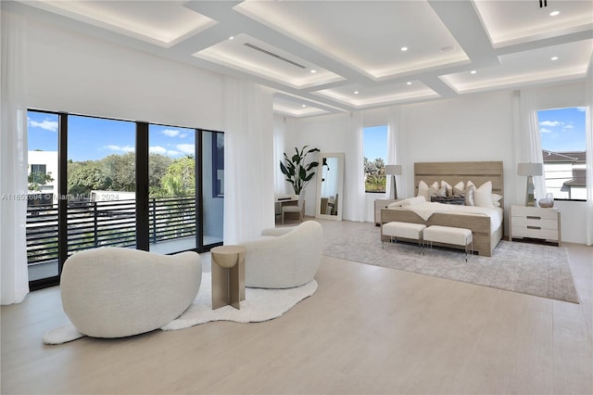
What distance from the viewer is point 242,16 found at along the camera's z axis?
3248 millimetres

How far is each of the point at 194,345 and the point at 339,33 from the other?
383cm

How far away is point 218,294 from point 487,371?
221 centimetres

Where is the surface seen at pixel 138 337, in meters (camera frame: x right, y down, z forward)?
(-1.25, 1.10, 2.51)

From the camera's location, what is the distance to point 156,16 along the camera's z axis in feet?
11.6

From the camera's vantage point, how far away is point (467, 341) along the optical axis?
7.86 feet

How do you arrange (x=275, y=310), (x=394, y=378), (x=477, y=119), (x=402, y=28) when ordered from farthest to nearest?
(x=477, y=119) > (x=402, y=28) > (x=275, y=310) > (x=394, y=378)

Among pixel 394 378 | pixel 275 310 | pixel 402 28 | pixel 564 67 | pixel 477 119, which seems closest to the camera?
pixel 394 378

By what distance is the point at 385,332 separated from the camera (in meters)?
2.54

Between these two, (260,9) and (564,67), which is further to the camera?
(564,67)

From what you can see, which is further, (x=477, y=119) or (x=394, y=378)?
(x=477, y=119)

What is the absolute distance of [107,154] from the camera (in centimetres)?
423

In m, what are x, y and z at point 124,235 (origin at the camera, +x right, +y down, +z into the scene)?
(-2.40, 0.54, 4.43)

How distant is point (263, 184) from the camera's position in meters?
6.04

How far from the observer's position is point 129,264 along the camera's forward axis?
2404 millimetres

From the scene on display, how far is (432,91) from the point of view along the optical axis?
6.71 m

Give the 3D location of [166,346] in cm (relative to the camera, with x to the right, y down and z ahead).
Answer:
(-97, 111, 237)

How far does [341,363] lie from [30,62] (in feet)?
13.9

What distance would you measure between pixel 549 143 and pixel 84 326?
7.64 metres

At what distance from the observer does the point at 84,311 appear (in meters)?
2.35

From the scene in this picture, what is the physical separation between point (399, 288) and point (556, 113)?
5164 millimetres

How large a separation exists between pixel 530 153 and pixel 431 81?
247 cm

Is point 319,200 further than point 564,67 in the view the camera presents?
Yes
